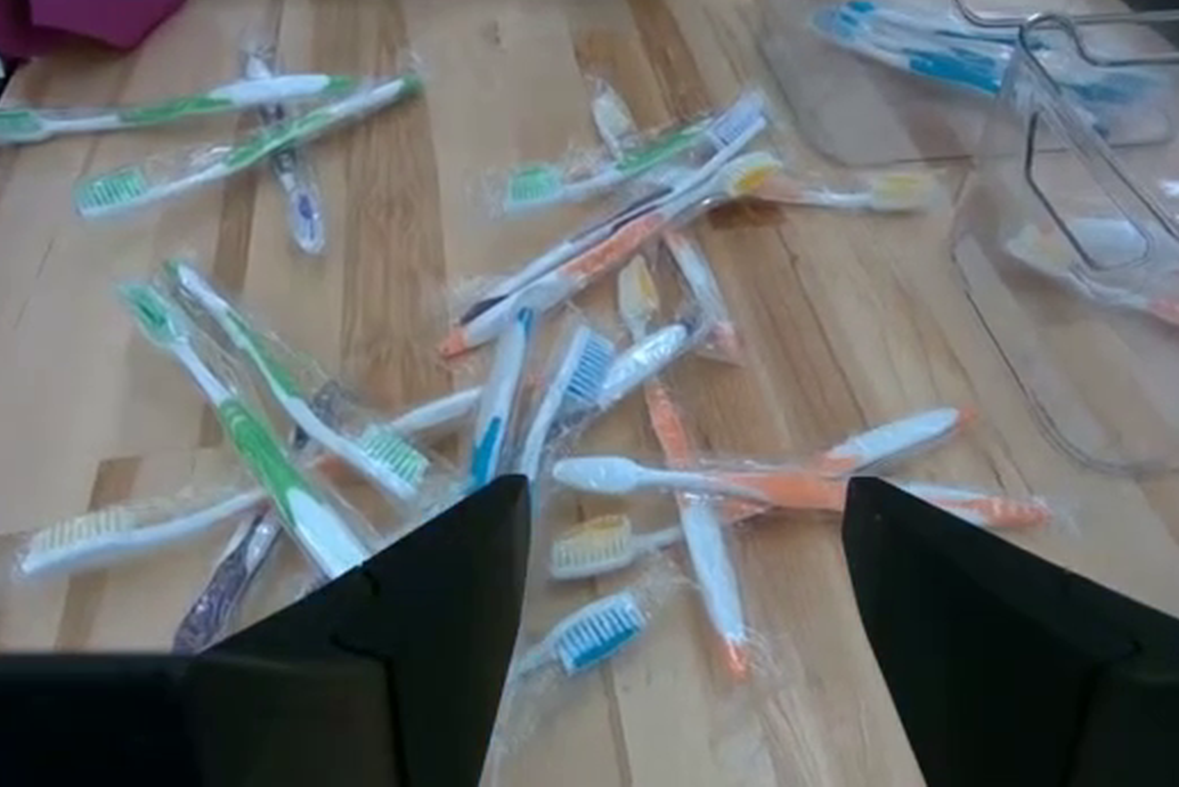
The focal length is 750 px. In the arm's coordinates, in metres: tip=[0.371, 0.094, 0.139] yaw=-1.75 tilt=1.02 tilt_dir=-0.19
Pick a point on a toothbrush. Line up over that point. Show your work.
Toothbrush: pixel (7, 124)
Where the gripper would land: (638, 739)
Gap right in the image ≈ -0.322 m
Gap up in the image ≈ 0.282 m
Image right, in the arm's axes = (cos(yaw), sin(yaw)) = (cos(-1.75), sin(-1.75)) = (-0.178, -0.984)
Image up, in the arm's axes = (-sin(yaw), cos(yaw)) = (0.984, -0.178)
Move = gap right * image right + gap up * image up = -0.322 * (-0.178, -0.984) + 0.282 * (0.984, -0.178) = (0.335, 0.267) m
Target = tip + move = (0.371, 0.094) + (0.335, 0.267) = (0.706, 0.361) m
Length of the move = sqrt(0.335^2 + 0.267^2) = 0.428 m
Lined up before moving (within 0.02 m)? 0.428 >= 0.02, so no
